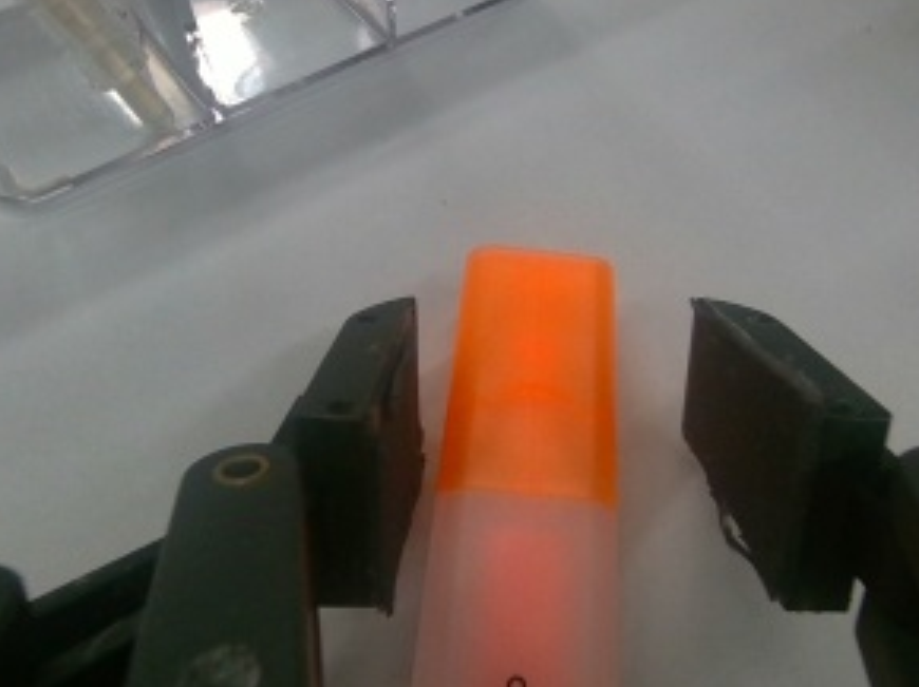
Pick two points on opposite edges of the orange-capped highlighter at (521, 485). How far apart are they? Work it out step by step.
True size ≈ 2.3 cm
Opposite edges: (438, 485), (616, 485)
Size in pixels = 616 − 438 = 178 px
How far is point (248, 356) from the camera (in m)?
0.112
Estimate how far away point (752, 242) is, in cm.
13.1
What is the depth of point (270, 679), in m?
0.044
